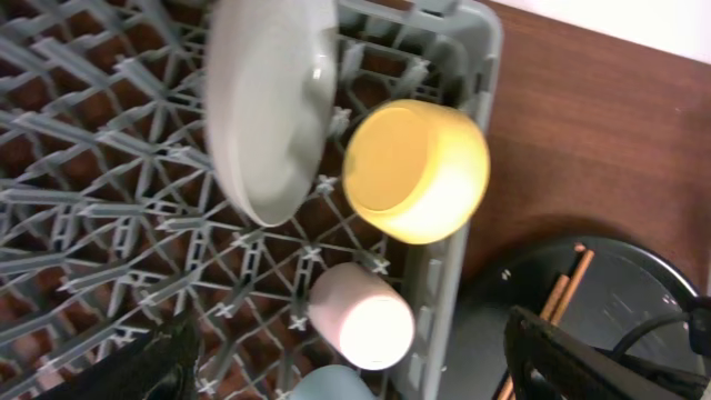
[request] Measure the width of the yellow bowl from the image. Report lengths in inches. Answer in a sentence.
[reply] To fit around the yellow bowl, the fingers should spread 4.4 in.
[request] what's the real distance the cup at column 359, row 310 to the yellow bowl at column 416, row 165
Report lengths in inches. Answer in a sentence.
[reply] The straight-line distance between the cup at column 359, row 310 and the yellow bowl at column 416, row 165 is 4.3 in.
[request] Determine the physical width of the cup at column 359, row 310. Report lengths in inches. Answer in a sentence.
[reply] The physical width of the cup at column 359, row 310 comes out to 2.3 in.
